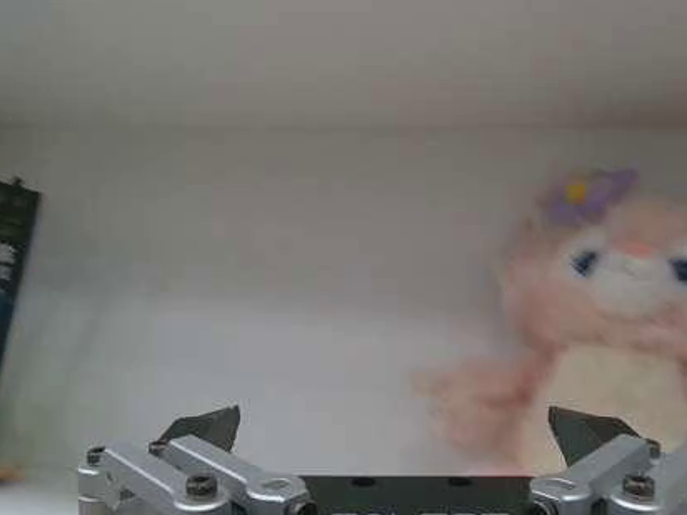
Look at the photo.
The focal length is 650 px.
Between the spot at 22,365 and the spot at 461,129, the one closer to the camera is the spot at 461,129.
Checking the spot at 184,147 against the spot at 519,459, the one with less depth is the spot at 519,459.
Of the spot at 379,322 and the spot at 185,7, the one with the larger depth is the spot at 379,322.
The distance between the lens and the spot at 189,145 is 61 cm.
